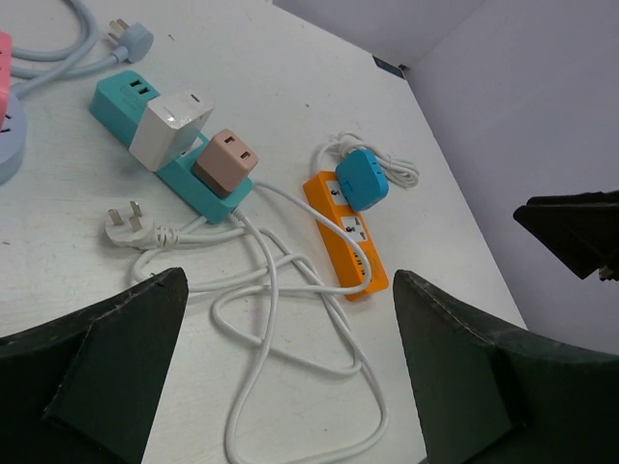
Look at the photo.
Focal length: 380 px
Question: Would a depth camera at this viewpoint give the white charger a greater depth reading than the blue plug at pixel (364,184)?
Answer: no

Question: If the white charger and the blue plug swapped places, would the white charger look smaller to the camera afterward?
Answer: yes

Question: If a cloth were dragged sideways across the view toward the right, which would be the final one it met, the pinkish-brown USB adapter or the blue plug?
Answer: the blue plug

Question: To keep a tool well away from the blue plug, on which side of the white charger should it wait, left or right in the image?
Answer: left

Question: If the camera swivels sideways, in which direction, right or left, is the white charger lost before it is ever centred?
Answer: right

